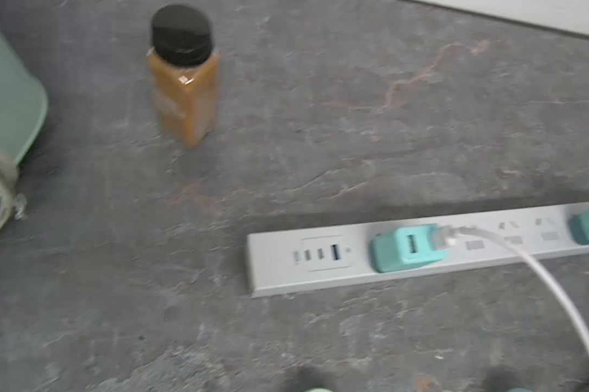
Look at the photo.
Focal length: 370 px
[request] If one arm comes in from the left edge of the photo and another from the right, which arm is farther from the teal adapter seen at (401, 250), left or right?
[reply] left
[request] Measured horizontally, which is nearer the right border of the photo: the teal adapter seen at (401, 250) or the power strip seen at (299, 259)?
[reply] the teal adapter
